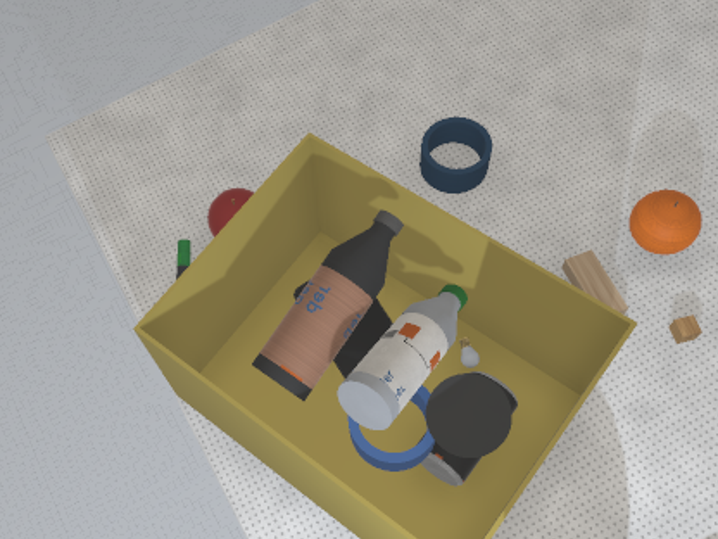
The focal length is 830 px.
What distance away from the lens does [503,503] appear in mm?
975

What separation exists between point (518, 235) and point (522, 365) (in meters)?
0.183

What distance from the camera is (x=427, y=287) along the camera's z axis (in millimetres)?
1067

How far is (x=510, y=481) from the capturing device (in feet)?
3.239

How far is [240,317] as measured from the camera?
1064mm

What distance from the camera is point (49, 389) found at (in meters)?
2.013

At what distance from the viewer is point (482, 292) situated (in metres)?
0.983

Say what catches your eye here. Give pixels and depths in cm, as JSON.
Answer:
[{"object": "coaster", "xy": [468, 415], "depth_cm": 89.3}, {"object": "bottle", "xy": [403, 360], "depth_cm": 82.4}]

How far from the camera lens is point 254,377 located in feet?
3.433

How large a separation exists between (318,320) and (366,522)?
0.207m

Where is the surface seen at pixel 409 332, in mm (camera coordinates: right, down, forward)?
(49, 64, 850)

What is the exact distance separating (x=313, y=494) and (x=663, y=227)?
0.531 metres

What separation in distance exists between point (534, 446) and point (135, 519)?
1184 millimetres

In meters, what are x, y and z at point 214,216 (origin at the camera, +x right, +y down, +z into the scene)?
(-0.190, -0.069, 1.082)

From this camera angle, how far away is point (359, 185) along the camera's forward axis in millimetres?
965
